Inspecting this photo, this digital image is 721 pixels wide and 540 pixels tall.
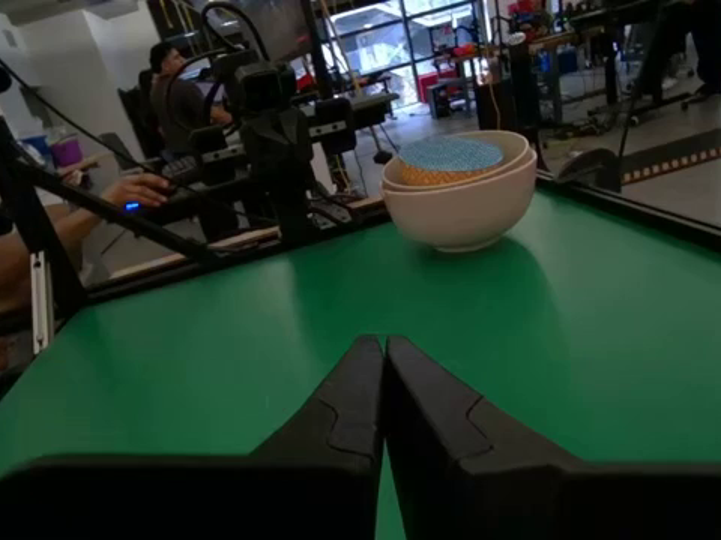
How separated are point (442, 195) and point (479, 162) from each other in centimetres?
6.5

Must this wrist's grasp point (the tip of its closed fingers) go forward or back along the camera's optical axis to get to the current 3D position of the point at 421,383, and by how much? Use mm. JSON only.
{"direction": "back", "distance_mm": 28}

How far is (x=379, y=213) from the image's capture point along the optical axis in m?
0.76

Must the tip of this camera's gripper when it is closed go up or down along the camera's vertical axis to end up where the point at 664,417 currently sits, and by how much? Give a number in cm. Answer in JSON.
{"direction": "down", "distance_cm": 6.8}

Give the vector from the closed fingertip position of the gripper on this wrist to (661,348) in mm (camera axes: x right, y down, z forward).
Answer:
(206, 36, 241)

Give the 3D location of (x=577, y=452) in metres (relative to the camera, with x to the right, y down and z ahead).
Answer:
(0.124, 0.105, 0.285)

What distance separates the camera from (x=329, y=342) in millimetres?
460

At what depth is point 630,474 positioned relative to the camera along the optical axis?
0.04 metres

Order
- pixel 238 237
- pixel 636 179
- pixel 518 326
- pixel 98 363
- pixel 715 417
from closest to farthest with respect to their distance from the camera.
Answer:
pixel 715 417 < pixel 518 326 < pixel 98 363 < pixel 238 237 < pixel 636 179

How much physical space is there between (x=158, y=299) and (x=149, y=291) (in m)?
0.05

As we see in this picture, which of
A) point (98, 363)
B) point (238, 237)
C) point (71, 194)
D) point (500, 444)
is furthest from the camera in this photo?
point (238, 237)

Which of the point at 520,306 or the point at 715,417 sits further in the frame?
the point at 520,306

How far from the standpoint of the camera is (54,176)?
0.65m

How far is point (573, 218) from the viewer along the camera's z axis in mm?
599

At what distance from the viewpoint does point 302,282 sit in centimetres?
60.9

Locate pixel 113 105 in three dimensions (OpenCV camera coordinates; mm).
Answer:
(-1898, -1262, 3620)

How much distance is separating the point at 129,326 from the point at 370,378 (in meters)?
0.60

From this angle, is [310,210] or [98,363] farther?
[310,210]

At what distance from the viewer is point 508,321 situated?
0.42 m

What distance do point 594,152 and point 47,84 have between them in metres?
4.03

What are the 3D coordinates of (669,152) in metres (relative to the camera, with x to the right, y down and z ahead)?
(1.963, -0.752, 3.209)

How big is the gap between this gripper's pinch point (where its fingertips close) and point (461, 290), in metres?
0.40

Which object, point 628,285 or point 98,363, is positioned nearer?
point 628,285

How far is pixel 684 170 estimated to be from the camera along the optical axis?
2.93 metres

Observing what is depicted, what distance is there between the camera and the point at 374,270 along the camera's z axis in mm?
588

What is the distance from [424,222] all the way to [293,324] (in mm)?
179

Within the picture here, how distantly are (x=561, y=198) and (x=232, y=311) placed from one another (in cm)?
45.5
